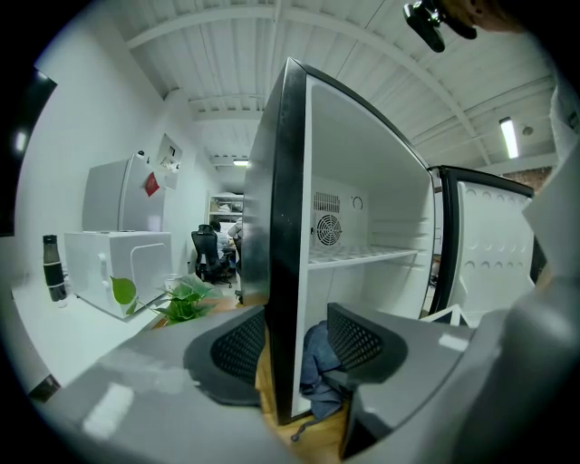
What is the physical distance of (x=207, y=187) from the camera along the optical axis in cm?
285.5

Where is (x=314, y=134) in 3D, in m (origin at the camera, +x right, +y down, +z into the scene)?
(0.027, -0.153, 0.178)

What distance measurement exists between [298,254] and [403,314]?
0.424 m

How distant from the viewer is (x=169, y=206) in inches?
59.20

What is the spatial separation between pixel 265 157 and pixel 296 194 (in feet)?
0.171

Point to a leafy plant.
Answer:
(182, 304)

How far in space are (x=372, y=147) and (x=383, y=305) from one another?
0.431 metres

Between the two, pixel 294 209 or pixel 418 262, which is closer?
pixel 294 209

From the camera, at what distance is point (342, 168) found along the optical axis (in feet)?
0.939

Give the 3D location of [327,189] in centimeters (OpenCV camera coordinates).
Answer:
(8.6, -12.5, 36.1)

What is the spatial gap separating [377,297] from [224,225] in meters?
3.488

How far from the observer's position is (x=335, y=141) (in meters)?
0.194

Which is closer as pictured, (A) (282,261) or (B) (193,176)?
(A) (282,261)

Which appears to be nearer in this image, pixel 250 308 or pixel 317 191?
pixel 250 308

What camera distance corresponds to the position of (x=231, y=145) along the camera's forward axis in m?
2.625

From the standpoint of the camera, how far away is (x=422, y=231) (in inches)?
10.85

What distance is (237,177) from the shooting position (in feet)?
11.753

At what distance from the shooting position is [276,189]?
9.0 centimetres
